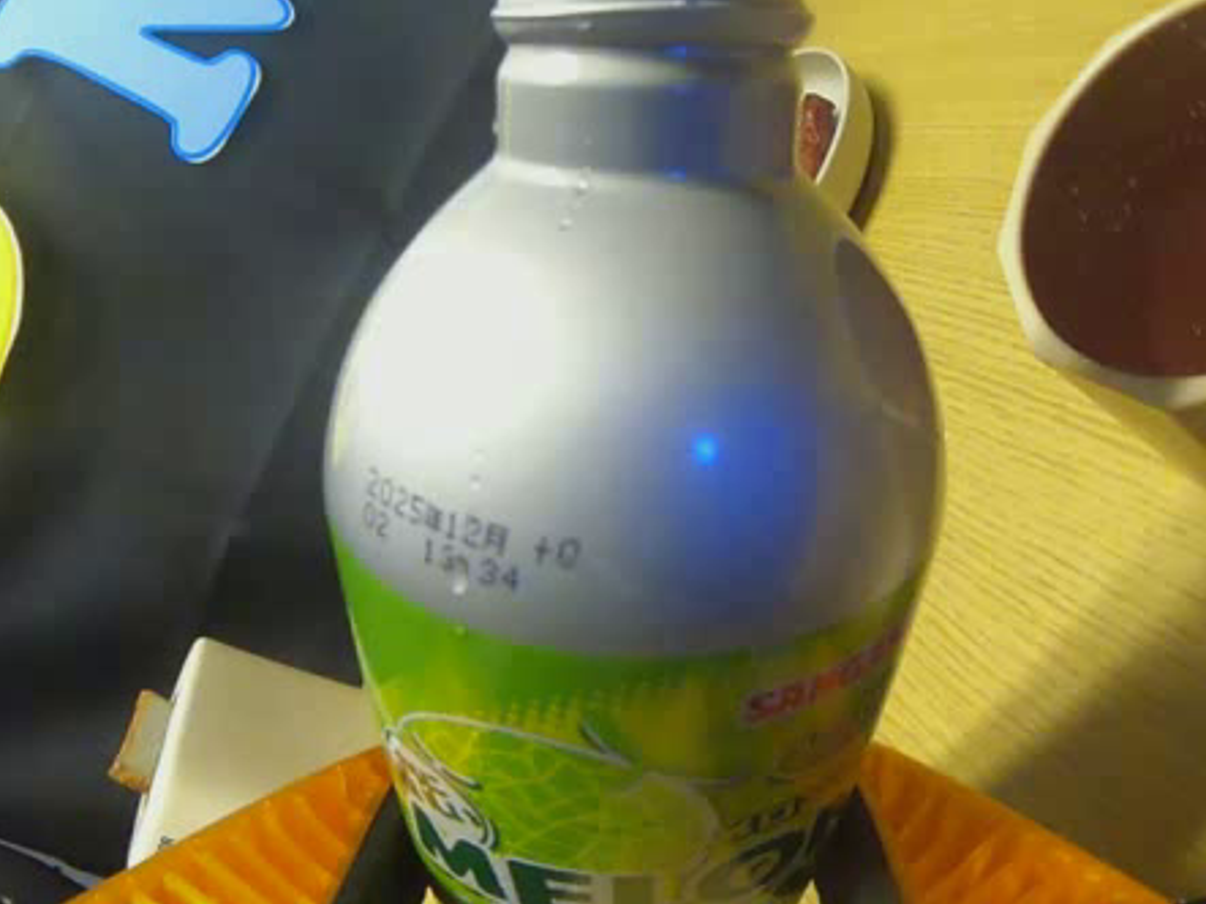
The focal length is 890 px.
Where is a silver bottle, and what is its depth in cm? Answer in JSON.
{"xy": [627, 472], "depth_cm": 7.2}
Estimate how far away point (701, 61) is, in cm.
7.3
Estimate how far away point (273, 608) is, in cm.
71.1
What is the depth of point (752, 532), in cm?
7.3
